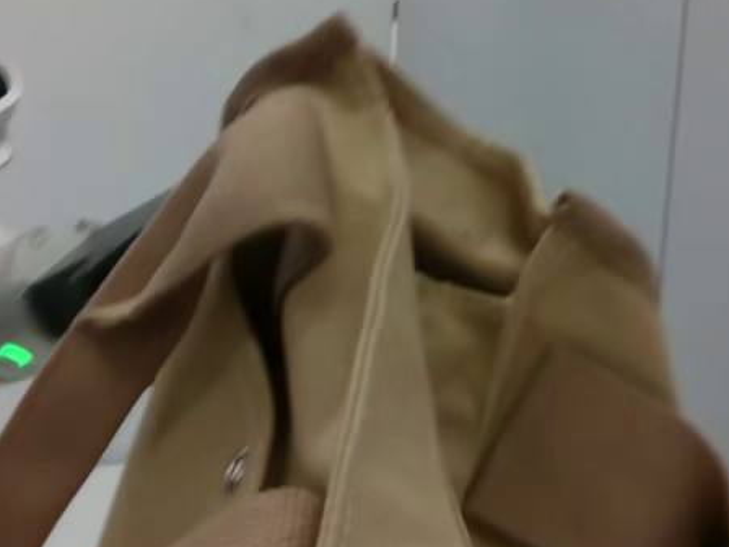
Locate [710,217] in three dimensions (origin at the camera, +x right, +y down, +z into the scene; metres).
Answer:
(0.241, -0.039, 0.678)

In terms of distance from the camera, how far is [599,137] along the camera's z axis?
0.778m

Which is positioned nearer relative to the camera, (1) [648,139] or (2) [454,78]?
(1) [648,139]

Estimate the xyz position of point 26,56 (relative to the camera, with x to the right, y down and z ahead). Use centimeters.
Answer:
(-28.6, -18.4, 87.3)

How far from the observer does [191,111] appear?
94.2 cm

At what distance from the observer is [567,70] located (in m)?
0.811

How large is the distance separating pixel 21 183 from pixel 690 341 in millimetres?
573

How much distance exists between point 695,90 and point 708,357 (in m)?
0.188

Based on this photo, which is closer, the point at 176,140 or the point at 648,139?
the point at 648,139

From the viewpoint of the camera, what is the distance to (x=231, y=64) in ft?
3.138

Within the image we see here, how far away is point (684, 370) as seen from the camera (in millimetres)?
702

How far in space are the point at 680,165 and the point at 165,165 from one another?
475 millimetres

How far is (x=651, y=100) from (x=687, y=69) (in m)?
0.041

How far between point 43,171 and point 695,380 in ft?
1.886

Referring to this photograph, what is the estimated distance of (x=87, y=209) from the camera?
90.7 cm

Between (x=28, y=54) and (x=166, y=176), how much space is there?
0.154 meters

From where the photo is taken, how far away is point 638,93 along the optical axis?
0.741 metres

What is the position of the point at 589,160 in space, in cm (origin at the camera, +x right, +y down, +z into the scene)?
(18.1, -9.1, 78.8)

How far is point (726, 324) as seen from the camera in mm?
668

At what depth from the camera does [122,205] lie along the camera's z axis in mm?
921
